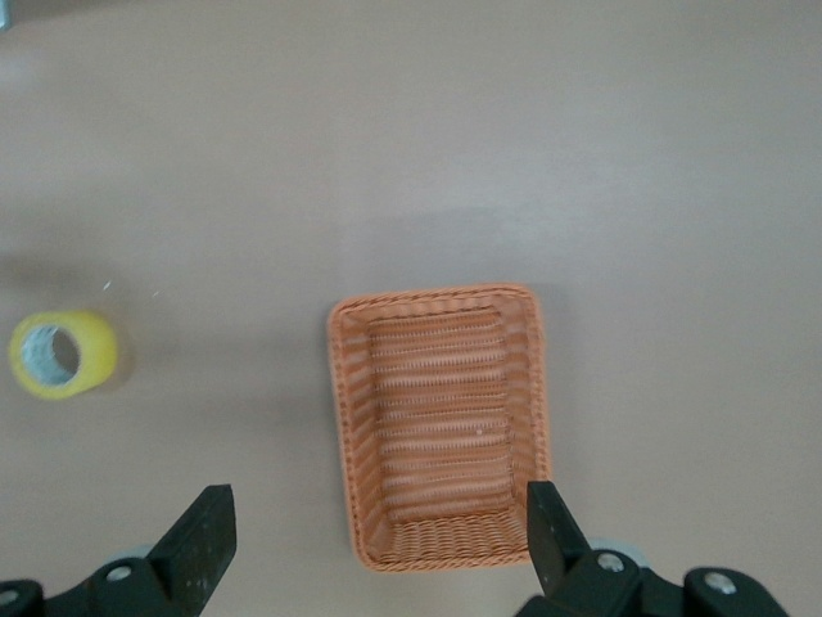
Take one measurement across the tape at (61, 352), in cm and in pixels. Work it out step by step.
Physical size ≈ 10.8 cm
Edge pixels: (61, 313), (65, 397)
Size in pixels = √((65 − 61)² + (397 − 313)²) = 84 px
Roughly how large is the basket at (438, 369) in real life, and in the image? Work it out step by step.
Physical size ≈ 33.6 cm
Edge pixels: (432, 290), (456, 567)
Size in pixels = √((456 − 432)² + (567 − 290)²) = 278 px
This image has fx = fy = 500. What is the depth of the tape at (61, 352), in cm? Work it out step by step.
Depth = focal length × physical size ÷ size in pixels = 500 × 10.8 ÷ 84 = 64.3 cm
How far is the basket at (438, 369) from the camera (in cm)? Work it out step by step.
Depth = focal length × physical size ÷ size in pixels = 500 × 33.6 ÷ 278 = 60.4 cm
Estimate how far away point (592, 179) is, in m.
0.605
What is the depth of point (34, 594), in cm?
9.8
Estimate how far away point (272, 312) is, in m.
0.642
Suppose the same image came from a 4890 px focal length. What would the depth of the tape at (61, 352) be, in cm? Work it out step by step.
Depth = focal length × physical size ÷ size in pixels = 4890 × 10.8 ÷ 84 = 628.7 cm
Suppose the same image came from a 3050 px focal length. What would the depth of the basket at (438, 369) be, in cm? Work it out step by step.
Depth = focal length × physical size ÷ size in pixels = 3050 × 33.6 ÷ 278 = 368.6 cm
